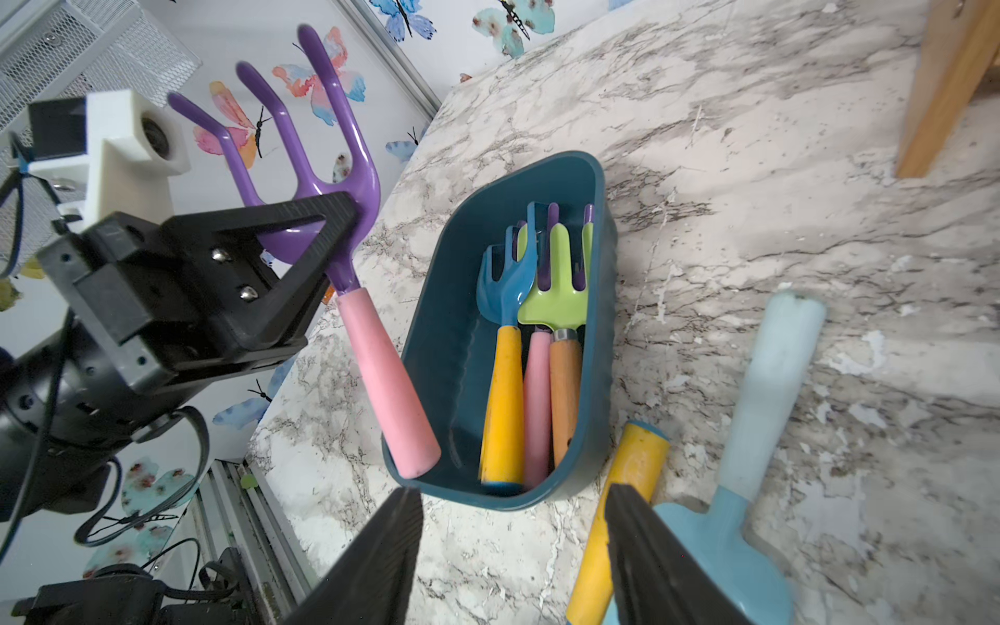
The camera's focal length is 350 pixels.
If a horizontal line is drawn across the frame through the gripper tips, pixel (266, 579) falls below it.
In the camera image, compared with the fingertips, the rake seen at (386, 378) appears higher.
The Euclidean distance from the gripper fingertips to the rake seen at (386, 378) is 92 mm.
